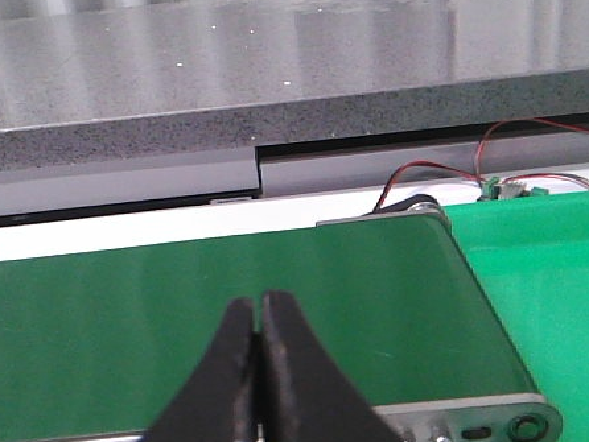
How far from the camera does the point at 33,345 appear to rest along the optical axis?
322mm

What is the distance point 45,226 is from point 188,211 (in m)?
0.130

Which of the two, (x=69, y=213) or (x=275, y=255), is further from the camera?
(x=69, y=213)

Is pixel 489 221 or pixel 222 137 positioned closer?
pixel 489 221

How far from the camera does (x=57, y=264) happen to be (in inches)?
15.17

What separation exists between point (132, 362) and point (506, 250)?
28.5cm

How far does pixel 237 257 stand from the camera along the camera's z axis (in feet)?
1.233

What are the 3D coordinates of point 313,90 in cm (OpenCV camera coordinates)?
(1.6, -11.1, 54.9)

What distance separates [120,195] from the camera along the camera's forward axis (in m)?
0.588

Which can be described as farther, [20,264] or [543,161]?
[543,161]

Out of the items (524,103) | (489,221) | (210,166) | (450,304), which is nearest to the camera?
(450,304)

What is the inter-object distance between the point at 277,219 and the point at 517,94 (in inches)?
8.66

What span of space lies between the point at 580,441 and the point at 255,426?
11.43 inches

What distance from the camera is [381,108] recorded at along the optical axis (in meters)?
0.537

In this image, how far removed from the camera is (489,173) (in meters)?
0.592

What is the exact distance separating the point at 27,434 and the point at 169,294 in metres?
0.101

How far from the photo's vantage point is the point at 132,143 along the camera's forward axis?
54.1 centimetres

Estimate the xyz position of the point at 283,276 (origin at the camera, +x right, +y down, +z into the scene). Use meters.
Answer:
(-0.006, 0.030, 0.356)

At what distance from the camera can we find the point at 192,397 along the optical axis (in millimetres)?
82

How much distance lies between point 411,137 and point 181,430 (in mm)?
526

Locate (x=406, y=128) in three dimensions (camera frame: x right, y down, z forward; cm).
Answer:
(9.3, -7.7, 54.5)

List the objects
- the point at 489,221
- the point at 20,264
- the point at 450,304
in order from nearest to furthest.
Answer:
1. the point at 450,304
2. the point at 20,264
3. the point at 489,221

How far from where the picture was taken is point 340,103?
0.533m
